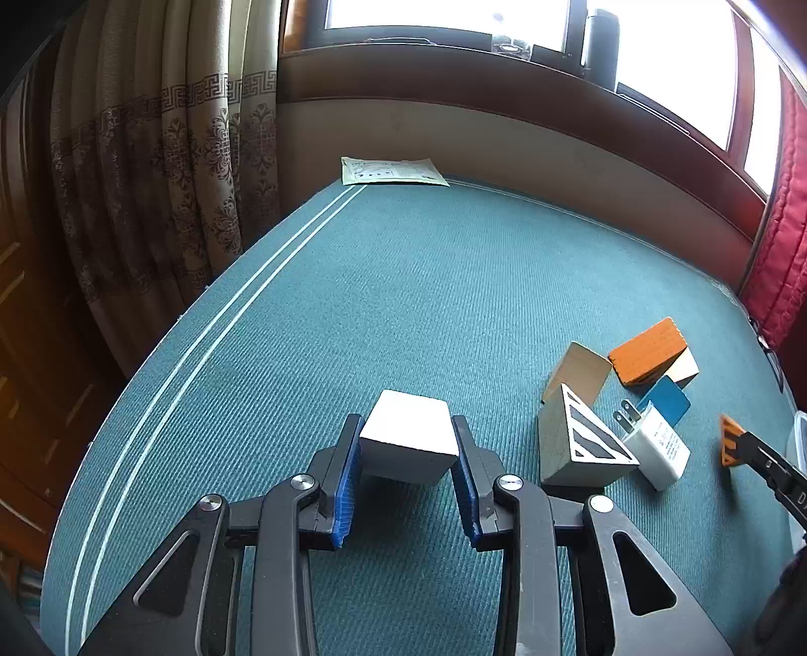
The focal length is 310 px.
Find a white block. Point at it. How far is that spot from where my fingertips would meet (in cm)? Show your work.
Where the fingertips would meet: at (403, 423), depth ≈ 13.1 cm
White block: at (404, 429), depth ≈ 9.9 cm
Ahead = object depth − fingertip depth = 9.9 − 13.1 = -3.2 cm
Right of the fingertips ≈ 0.0 cm
Down from the fingertips ≈ -0.6 cm
Distance = √(ahead² + right² + down²) = √((-3.2)² + 0.0² + (-0.6)²) = 3.3 cm
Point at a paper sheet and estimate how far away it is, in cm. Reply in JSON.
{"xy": [394, 172], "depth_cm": 39.5}
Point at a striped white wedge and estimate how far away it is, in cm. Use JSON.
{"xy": [585, 439], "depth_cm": 11.2}
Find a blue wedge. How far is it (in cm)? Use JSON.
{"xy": [666, 399], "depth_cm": 14.2}
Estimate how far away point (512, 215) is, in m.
0.35
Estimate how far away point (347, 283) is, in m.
0.22
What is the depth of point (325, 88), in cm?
41.0
